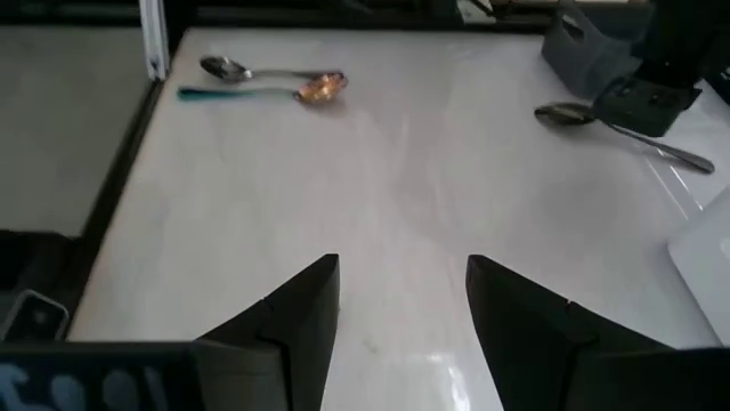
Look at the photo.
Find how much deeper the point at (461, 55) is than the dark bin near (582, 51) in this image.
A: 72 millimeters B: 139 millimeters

A

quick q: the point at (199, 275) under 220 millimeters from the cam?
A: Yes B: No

B

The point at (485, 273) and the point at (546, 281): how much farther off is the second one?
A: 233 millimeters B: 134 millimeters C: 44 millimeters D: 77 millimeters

A

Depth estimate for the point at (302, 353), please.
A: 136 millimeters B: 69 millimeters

B

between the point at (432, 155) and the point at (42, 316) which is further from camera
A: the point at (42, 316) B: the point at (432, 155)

B

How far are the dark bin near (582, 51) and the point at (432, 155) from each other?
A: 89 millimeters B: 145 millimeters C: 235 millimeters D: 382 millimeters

C

